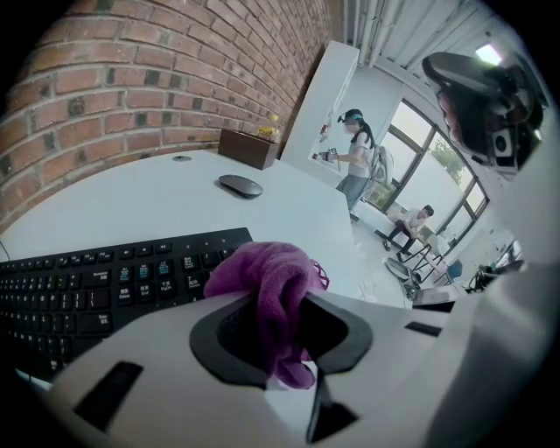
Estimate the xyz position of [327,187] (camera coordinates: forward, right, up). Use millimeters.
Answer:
(594, 227, 166)

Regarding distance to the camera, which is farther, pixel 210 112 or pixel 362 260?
pixel 362 260

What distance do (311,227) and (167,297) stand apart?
0.251 m

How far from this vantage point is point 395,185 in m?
2.080

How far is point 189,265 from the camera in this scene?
0.103 metres

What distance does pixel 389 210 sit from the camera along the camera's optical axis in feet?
7.582

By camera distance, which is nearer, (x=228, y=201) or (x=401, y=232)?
(x=228, y=201)

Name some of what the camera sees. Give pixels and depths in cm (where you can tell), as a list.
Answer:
- black keyboard [97, 281]
- grey mouse [241, 185]: 26.8 cm
- person [354, 158]: 110.3 cm
- purple cloth [267, 281]: 8.8 cm

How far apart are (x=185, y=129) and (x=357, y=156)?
4.414 feet

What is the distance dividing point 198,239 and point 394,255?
299.3 cm

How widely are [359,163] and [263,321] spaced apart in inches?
56.96

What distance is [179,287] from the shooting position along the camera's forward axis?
0.287 ft

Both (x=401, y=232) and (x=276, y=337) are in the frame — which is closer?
(x=276, y=337)

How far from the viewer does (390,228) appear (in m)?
2.298

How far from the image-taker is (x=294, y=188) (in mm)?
416

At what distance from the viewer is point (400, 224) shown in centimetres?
202.4

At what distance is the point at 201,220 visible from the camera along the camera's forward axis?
0.593 feet

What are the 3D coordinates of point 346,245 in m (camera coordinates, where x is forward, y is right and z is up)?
(0.264, 0.143, -0.049)
